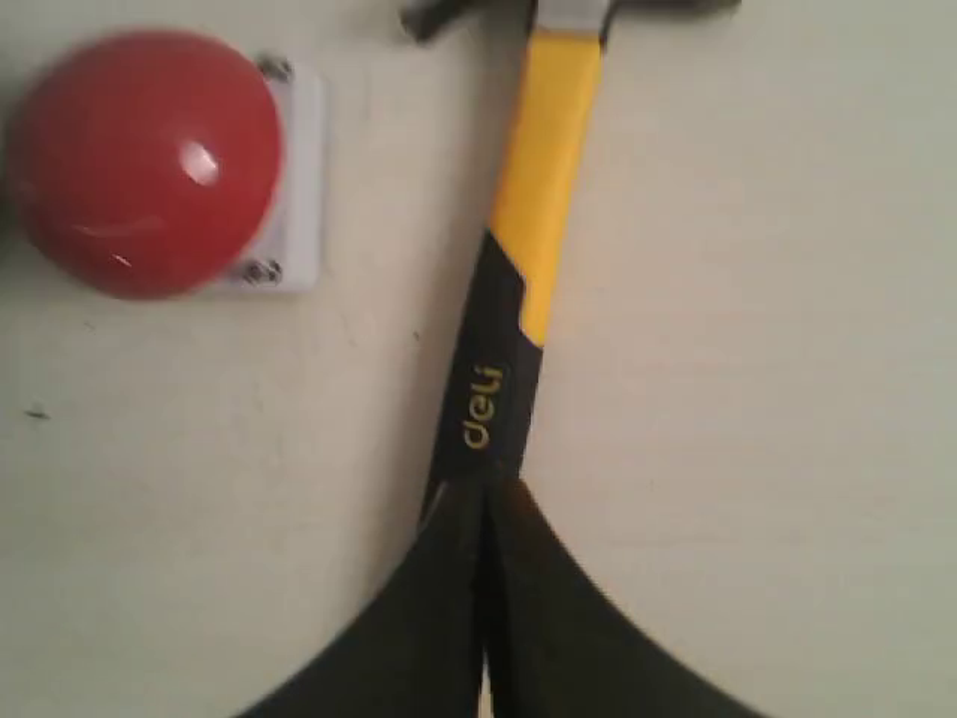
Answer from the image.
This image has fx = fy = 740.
<question>left or right to line up w/ the red button?
a. left
b. right</question>
<answer>a</answer>
<question>how far left-right is the black grip relative to the hand</question>
<answer>Right: 4 mm.</answer>
<question>How far in front of the end effector tip, along its axis, is the black grip?
a. 119 mm
b. 235 mm</question>
<answer>a</answer>
<question>How far forward until the jaws are level with the red button?
a. 92 mm
b. 186 mm
c. 131 mm
d. 265 mm</question>
<answer>c</answer>
